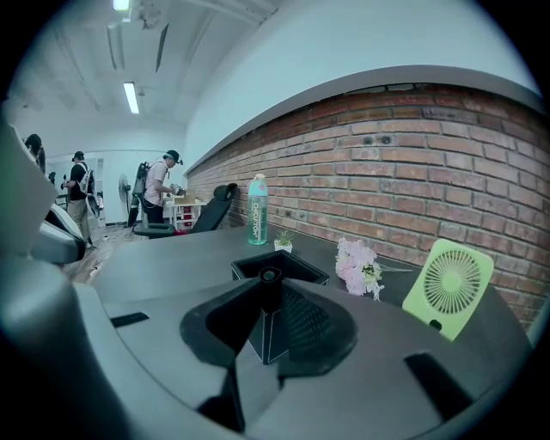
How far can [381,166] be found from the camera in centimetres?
39.3

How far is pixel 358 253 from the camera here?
0.27 meters

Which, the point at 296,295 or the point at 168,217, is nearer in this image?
the point at 296,295

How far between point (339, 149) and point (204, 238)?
2.360 ft

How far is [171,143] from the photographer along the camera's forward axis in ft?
9.98

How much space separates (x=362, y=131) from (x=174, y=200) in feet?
7.41

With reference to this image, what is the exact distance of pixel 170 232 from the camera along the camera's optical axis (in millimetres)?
673

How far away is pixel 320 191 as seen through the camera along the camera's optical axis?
59.7cm

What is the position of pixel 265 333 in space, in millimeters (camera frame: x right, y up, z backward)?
(-10, -120, -107)

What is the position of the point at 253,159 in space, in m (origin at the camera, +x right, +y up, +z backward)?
(-0.174, 0.455, -0.963)

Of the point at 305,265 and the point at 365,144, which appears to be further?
the point at 365,144

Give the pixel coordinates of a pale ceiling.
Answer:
(185,51)

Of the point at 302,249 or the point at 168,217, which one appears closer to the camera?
the point at 302,249

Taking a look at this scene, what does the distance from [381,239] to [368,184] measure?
0.727 feet

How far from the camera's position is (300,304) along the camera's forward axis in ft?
0.27

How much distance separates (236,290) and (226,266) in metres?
0.29

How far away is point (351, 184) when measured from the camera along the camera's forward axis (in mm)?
489

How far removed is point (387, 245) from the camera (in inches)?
15.88
